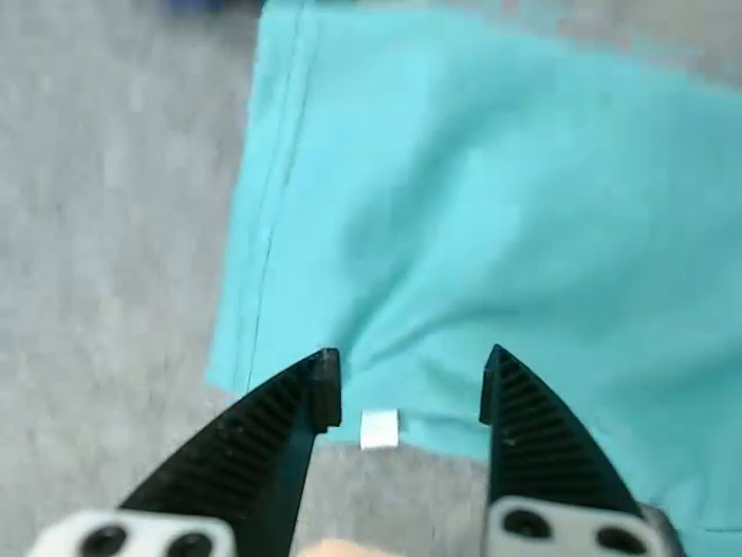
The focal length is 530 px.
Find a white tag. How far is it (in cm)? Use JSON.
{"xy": [379, 424], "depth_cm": 19.6}
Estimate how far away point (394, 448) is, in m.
0.198
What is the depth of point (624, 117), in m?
0.178
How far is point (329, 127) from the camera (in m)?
0.184
